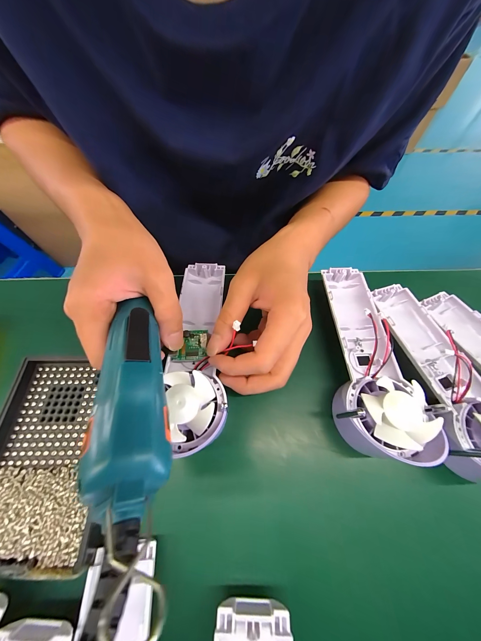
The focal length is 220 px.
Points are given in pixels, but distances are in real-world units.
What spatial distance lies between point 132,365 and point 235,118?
0.684 feet

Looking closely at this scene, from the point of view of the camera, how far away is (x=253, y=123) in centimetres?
19.0

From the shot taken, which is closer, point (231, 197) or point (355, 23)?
point (355, 23)

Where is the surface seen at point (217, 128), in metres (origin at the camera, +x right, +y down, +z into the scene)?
(-0.019, -0.163, 0.188)

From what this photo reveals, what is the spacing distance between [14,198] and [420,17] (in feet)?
4.04

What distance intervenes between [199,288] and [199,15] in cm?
18.7

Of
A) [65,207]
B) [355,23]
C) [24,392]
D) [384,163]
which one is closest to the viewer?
[355,23]

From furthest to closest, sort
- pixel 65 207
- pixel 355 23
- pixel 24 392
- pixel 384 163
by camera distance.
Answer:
pixel 384 163 > pixel 65 207 > pixel 24 392 > pixel 355 23

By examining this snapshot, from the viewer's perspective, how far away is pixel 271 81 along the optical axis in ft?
0.55

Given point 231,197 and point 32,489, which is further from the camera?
point 231,197

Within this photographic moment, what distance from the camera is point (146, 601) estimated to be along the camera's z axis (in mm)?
131

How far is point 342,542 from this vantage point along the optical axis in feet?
2.30

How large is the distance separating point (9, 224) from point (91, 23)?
4.371 ft

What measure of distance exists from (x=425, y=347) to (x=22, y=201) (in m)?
1.31

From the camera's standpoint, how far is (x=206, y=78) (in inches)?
6.38

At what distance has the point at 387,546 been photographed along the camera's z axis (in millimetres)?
616

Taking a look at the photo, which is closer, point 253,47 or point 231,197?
point 253,47

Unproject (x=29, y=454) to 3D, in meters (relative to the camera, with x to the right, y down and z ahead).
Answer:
(-0.161, 0.102, 0.169)

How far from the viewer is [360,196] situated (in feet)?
1.00

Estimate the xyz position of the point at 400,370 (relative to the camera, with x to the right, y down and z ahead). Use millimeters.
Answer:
(134, 42, 187)

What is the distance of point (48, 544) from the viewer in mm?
144

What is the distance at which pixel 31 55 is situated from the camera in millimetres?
154

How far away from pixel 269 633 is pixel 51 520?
15.0 cm
